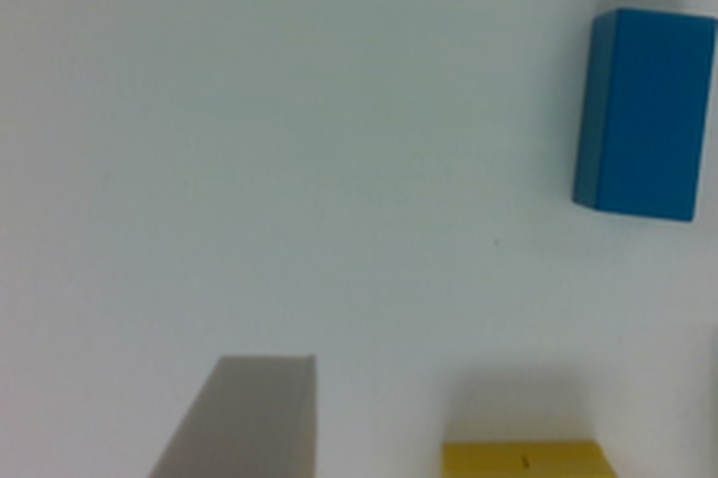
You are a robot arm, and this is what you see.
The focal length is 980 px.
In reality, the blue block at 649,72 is 1.4 inches wide.
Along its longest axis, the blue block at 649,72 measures 2.3 inches.
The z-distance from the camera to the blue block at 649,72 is 11.4 inches.
